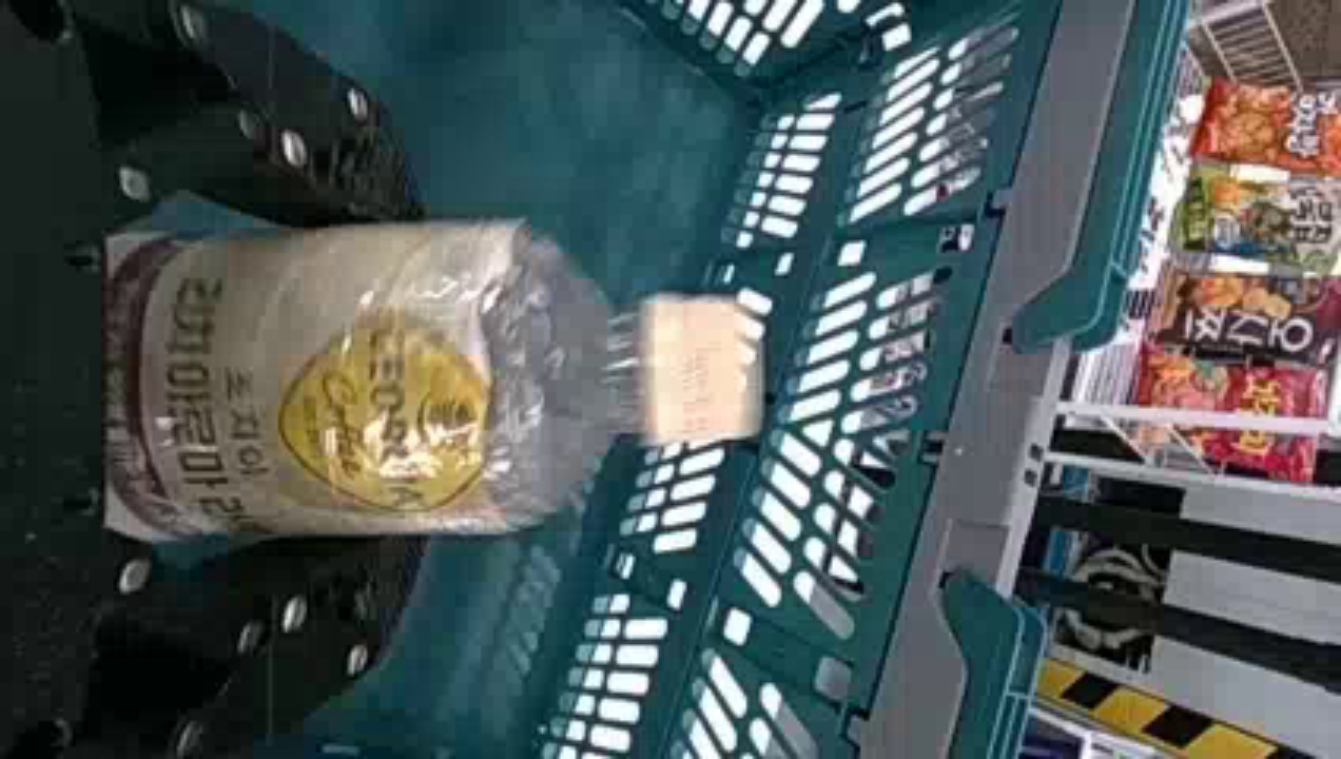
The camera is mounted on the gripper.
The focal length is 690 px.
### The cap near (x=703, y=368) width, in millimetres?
27 millimetres

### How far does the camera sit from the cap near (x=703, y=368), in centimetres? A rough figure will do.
15 centimetres

